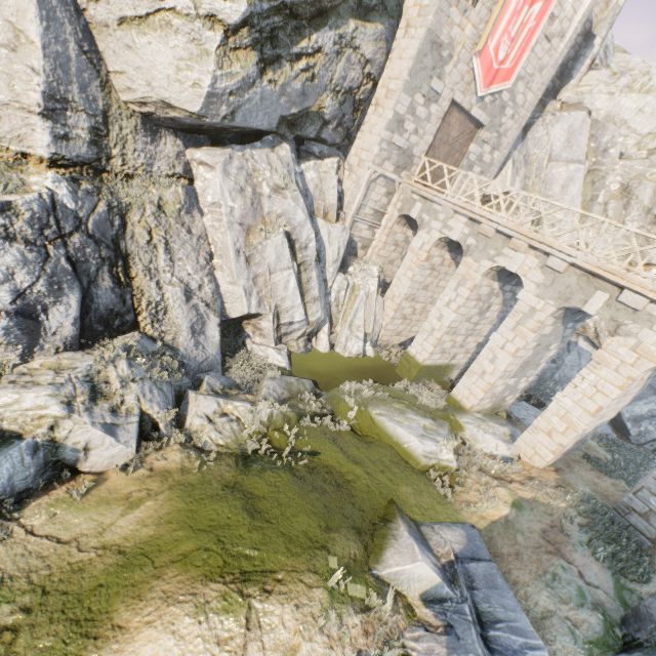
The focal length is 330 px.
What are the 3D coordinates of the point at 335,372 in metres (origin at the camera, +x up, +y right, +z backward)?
(-2.04, 0.35, -15.02)

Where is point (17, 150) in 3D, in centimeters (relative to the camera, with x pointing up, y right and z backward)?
(441, -769, -813)

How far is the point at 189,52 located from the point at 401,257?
1347cm

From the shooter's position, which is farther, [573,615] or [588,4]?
[588,4]

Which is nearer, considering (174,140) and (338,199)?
(174,140)

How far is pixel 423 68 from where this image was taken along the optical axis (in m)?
14.1

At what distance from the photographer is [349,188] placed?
16703 millimetres

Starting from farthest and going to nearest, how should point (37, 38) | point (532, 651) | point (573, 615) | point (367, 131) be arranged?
point (367, 131), point (37, 38), point (573, 615), point (532, 651)

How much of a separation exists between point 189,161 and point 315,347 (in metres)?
9.28

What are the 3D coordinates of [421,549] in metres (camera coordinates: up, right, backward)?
(-4.92, 2.08, -7.28)

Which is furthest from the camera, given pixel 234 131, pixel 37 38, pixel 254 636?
pixel 234 131

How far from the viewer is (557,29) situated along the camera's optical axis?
52.9ft

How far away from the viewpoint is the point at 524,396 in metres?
19.7

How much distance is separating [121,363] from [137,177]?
6163 mm

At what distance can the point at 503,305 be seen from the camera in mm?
16156

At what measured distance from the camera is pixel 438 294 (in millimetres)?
18188

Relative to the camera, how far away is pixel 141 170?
10.6m

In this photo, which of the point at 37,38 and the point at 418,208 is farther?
the point at 418,208

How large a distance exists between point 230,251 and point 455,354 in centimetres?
1187

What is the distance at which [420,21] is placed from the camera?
44.3 ft

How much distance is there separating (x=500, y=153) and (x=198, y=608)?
77.4 feet

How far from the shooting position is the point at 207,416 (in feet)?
31.1

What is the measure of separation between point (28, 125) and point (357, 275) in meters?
12.9
